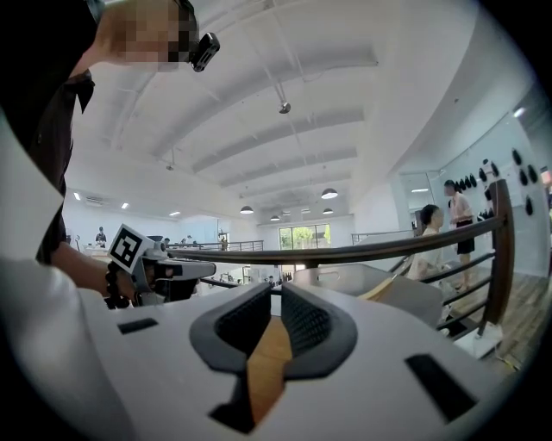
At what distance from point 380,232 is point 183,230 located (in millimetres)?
7821

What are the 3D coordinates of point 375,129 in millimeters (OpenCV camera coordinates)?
(2142, -1879, 2041)

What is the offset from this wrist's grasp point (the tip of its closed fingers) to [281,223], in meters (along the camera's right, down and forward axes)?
(0.323, 0.257, 6.388)

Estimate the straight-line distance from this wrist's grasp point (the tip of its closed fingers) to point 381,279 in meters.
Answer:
0.322

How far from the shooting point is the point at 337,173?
4912mm

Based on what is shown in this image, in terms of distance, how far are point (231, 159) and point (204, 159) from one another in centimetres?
93.8

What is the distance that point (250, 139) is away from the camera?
3244mm

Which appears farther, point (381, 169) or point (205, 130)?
point (205, 130)

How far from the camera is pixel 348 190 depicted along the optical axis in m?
5.891

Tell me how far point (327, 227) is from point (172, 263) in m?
6.628

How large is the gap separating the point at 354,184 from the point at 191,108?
580.0cm

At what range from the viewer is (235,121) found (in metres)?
2.518

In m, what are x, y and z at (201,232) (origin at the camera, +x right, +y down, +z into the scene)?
(-3.381, 0.717, 5.449)

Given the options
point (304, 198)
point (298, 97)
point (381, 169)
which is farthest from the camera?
point (304, 198)

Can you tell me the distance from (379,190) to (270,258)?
3865mm

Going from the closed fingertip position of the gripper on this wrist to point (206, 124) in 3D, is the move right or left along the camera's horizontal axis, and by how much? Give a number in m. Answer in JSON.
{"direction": "left", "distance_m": 1.495}

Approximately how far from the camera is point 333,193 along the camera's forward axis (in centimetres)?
367.5

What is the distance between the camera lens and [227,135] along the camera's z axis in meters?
2.960

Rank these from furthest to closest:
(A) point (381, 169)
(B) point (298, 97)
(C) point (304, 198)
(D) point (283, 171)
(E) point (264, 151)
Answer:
1. (C) point (304, 198)
2. (D) point (283, 171)
3. (E) point (264, 151)
4. (A) point (381, 169)
5. (B) point (298, 97)

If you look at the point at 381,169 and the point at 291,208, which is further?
the point at 291,208

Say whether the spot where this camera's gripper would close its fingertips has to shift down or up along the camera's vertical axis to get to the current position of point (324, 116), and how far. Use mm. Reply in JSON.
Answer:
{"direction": "up", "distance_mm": 2423}

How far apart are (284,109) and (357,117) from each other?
2.135 m

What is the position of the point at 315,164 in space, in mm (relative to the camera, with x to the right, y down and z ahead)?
(1413, -1861, 4302)

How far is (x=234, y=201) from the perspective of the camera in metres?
6.006

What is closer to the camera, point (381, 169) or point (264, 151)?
point (381, 169)

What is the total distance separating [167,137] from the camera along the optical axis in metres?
2.392

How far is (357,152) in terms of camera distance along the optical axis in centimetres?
355.0
